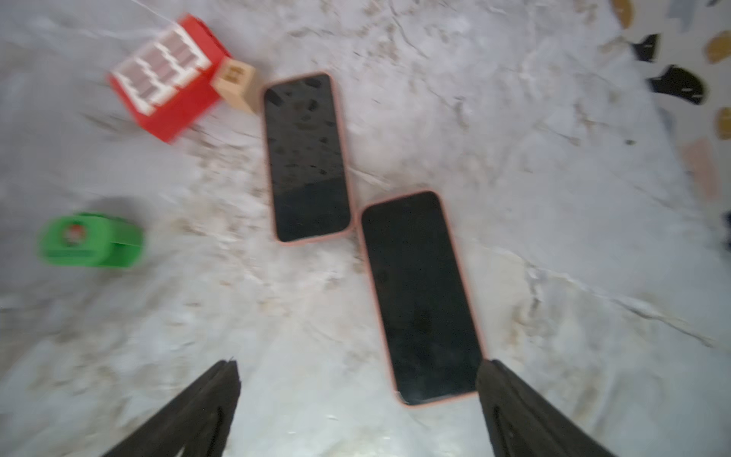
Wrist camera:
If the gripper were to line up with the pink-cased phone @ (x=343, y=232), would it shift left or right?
Easy: left.
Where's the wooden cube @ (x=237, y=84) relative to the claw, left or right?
Left, that's it.
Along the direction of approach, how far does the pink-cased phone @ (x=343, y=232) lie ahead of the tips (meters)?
0.128 meters forward.
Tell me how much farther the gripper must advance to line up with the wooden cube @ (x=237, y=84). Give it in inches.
7.5 inches more.
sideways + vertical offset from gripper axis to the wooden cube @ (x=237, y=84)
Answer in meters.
Go 0.111 meters left and 0.092 meters up.
